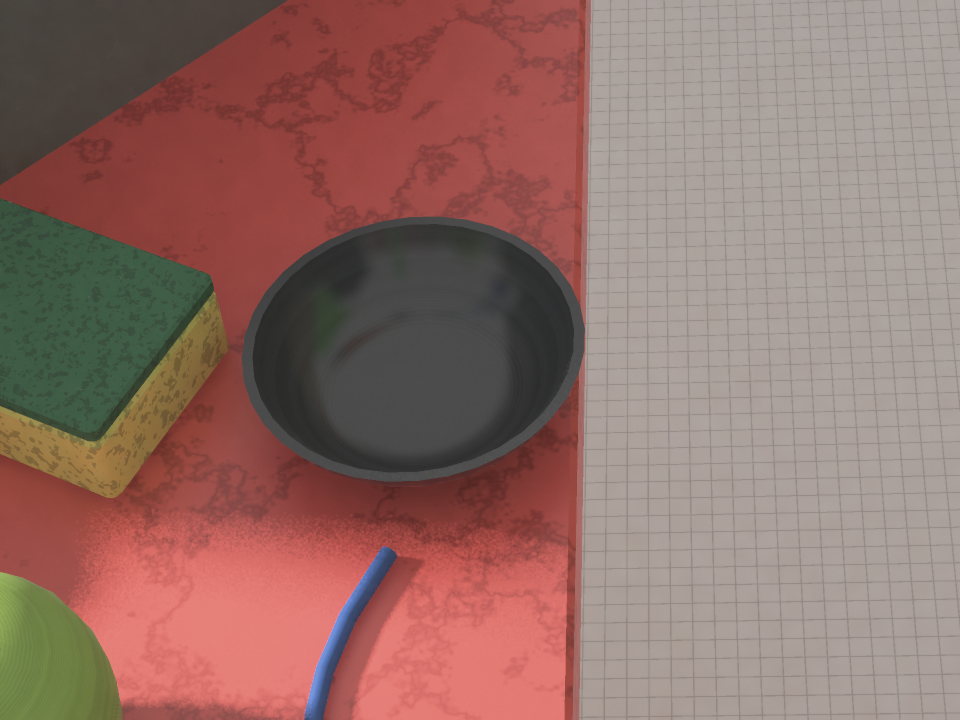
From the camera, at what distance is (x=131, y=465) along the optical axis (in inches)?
27.57

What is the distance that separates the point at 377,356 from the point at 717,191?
42.41 inches

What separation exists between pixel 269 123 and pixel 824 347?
935mm

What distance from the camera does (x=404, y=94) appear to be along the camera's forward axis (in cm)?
79.4

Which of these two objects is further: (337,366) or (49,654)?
(337,366)

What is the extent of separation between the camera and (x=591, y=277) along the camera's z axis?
68.22 inches

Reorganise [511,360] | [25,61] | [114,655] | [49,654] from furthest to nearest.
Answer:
[25,61], [511,360], [114,655], [49,654]

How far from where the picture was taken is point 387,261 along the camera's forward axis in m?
0.727

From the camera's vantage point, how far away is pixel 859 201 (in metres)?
1.756

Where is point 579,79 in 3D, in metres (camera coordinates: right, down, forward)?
(0.031, -0.088, 0.792)

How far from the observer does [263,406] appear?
0.685m

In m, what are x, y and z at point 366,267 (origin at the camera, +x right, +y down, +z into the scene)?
(-0.033, -0.027, 0.726)

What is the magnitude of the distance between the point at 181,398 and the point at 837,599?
89.8 centimetres

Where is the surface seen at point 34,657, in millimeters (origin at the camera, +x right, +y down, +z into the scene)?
(-105, 70, 592)

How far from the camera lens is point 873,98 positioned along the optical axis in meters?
1.819

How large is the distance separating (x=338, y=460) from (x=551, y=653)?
8.2 centimetres

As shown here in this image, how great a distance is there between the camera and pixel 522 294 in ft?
2.350

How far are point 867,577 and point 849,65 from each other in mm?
452

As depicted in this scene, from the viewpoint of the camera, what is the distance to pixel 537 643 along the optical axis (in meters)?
0.659

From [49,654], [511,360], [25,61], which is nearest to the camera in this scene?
[49,654]

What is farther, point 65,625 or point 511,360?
point 511,360

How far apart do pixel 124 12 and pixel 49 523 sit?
173 millimetres
